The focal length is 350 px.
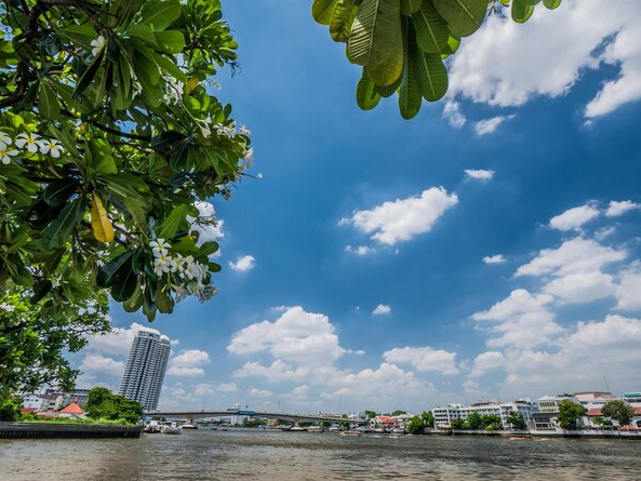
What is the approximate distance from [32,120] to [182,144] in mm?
1180

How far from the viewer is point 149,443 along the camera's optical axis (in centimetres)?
3134

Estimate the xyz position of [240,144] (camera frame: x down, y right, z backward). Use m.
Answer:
(-0.67, -0.55, -2.39)

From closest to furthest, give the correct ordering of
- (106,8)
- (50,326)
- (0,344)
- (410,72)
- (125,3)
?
(410,72)
(125,3)
(106,8)
(0,344)
(50,326)

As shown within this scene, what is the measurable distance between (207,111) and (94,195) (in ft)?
3.38

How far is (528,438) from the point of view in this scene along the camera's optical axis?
66.7 meters

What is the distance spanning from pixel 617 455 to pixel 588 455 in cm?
249

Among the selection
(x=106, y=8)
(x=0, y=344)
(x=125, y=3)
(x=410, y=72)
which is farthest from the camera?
(x=0, y=344)

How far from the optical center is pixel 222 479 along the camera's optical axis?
13.6 meters

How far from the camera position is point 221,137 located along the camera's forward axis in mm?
2288

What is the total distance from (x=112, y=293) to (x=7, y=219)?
1173mm

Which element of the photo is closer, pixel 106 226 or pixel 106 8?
pixel 106 226

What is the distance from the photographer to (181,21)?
300cm

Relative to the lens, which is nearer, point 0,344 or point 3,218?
point 3,218

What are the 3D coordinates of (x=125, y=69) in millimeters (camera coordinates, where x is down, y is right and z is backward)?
(-750, -854, -1515)

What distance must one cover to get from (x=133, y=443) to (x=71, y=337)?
26915 millimetres

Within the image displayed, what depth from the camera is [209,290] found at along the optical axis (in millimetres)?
2258

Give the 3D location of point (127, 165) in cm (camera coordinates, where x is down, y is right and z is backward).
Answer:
(-63, -163, -291)

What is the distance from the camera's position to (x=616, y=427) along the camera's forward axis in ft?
231

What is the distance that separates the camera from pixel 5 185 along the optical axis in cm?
176

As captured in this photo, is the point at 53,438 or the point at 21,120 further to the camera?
the point at 53,438

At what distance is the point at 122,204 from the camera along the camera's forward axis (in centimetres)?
172

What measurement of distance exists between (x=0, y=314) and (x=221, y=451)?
84.9 feet
